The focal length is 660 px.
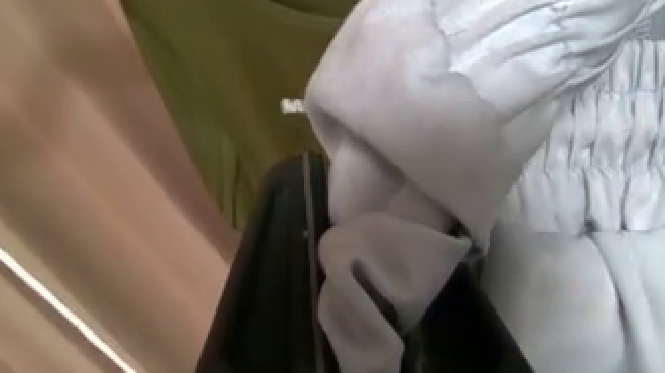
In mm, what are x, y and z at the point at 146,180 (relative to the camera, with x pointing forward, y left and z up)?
(700, 204, 7)

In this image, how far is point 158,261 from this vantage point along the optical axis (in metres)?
0.753

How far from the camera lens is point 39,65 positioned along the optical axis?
23.66 inches

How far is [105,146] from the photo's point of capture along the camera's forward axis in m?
0.663

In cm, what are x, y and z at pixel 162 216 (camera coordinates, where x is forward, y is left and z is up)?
(72.6, 19.3, -3.3)

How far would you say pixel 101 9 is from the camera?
2.019 ft

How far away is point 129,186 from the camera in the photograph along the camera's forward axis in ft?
2.277

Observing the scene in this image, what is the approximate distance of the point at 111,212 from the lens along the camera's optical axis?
701mm

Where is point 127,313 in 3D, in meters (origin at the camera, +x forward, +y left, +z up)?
(0.763, 0.246, -0.151)

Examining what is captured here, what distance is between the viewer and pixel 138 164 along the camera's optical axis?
2.258 feet

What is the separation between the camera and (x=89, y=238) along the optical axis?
70.5 centimetres

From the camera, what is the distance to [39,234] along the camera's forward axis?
0.672m
